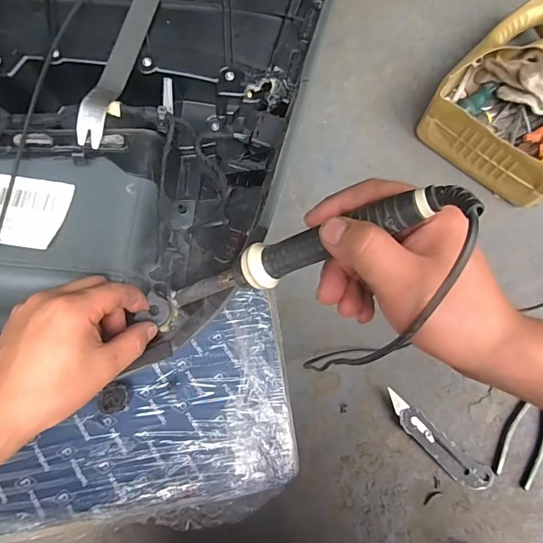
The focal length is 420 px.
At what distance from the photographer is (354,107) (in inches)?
25.93

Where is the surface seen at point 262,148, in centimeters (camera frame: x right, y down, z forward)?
(-0.8, -11.6, 39.7)

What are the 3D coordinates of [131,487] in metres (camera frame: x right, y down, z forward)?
(-0.123, 0.191, 0.366)

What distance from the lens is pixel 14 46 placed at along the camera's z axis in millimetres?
380

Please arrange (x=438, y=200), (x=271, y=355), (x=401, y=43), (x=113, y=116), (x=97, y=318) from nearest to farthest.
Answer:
(x=438, y=200) → (x=97, y=318) → (x=113, y=116) → (x=271, y=355) → (x=401, y=43)

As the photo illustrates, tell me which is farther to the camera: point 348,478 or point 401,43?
point 401,43

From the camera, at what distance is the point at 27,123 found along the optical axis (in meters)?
0.356

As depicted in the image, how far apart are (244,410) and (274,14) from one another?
381 millimetres

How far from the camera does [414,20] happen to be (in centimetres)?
71.3

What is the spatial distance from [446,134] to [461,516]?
0.506m

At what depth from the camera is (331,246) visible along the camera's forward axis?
222mm

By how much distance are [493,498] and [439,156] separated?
0.471 m

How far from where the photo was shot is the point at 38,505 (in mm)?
365

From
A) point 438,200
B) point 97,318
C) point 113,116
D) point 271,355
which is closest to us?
point 438,200

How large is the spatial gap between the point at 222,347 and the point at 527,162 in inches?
18.10

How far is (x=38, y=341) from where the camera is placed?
0.854ft

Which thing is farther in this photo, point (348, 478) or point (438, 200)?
point (348, 478)

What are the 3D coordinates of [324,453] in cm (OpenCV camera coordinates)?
(6.7, 23.4, 53.6)

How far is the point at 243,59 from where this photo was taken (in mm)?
398

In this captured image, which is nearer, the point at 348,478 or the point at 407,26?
the point at 348,478

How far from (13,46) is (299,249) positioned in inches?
13.49

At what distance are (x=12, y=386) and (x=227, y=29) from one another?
1.158 feet

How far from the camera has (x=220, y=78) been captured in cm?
39.2
